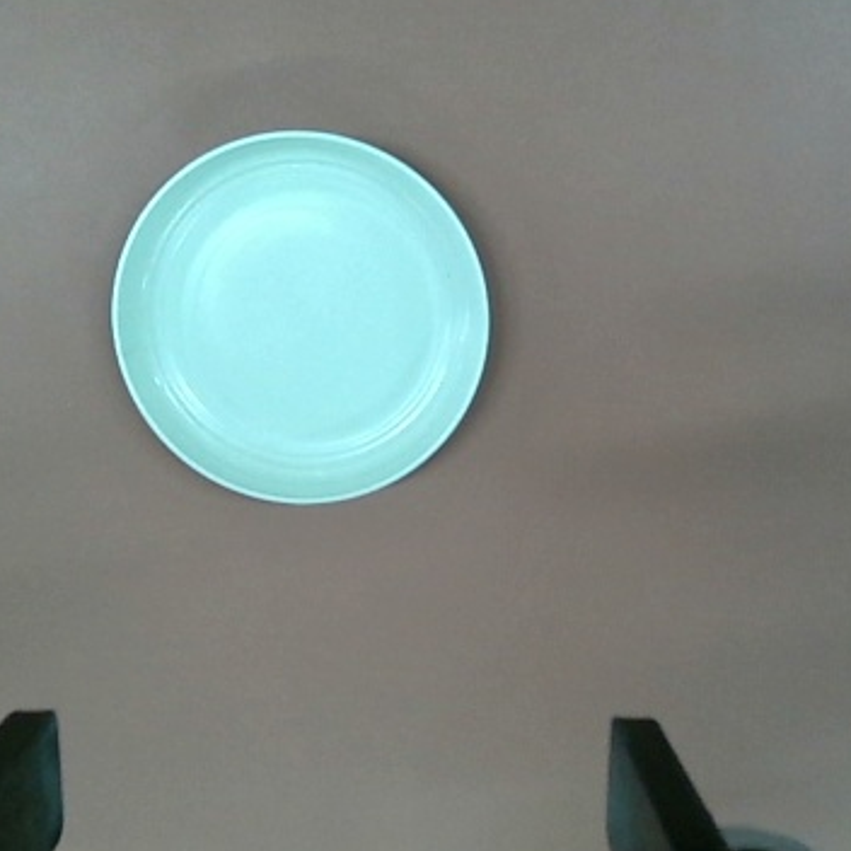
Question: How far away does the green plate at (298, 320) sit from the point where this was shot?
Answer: 514 millimetres.

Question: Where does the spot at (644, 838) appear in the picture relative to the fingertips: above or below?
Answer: Below.

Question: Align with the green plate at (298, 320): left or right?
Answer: Left.

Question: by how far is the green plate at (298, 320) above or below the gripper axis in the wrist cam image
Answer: Up 61 millimetres.

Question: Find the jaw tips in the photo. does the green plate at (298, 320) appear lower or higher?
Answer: Higher.

